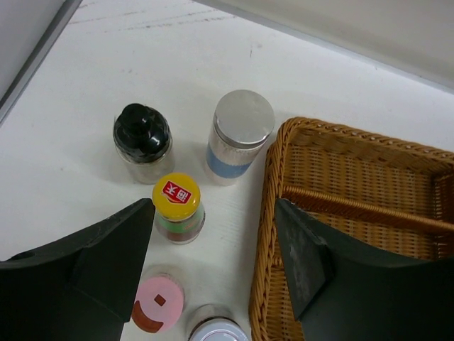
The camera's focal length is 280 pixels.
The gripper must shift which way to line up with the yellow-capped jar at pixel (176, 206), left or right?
Left
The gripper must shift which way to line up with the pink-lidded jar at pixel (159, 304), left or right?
Left
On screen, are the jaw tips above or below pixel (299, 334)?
Above
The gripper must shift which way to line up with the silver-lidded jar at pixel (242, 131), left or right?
Right
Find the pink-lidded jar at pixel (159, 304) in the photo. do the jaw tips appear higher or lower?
Higher
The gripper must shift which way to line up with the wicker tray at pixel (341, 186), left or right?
Right
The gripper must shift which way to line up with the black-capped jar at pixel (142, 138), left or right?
Left
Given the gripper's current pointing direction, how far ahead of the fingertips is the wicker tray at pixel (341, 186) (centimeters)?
About 16.4 centimeters
